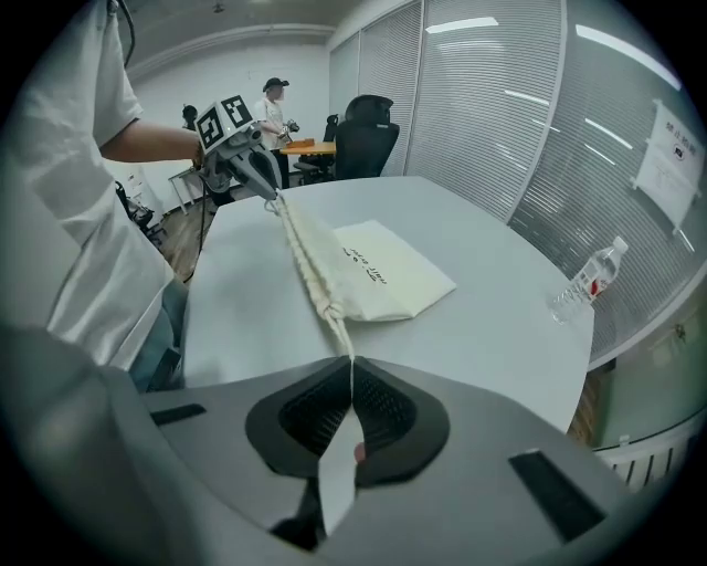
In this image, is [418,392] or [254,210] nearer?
[418,392]

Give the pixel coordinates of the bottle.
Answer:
(586, 280)

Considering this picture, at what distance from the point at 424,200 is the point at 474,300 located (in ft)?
1.41

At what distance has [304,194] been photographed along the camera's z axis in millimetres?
543

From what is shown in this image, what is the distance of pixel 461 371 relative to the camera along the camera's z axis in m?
0.19

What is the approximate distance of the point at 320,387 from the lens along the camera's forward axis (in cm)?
7.5

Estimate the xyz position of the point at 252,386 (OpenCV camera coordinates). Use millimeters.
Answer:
(-125, 129, 164)

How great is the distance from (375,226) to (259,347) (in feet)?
1.14

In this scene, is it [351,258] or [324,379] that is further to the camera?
[351,258]

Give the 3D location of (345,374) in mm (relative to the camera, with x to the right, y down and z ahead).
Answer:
(-6, 60, 98)

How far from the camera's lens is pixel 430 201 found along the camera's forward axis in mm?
548

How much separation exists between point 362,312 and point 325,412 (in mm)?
154

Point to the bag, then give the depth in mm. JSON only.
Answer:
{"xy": [370, 271], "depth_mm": 291}

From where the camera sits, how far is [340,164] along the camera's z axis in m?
0.85

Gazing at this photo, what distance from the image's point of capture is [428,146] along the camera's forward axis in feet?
3.69

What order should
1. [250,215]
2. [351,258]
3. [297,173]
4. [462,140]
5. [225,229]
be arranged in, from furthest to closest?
1. [297,173]
2. [462,140]
3. [250,215]
4. [225,229]
5. [351,258]

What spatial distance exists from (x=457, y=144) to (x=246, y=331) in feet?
5.13

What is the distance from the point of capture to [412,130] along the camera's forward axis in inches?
46.21

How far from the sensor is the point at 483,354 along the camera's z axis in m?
0.20
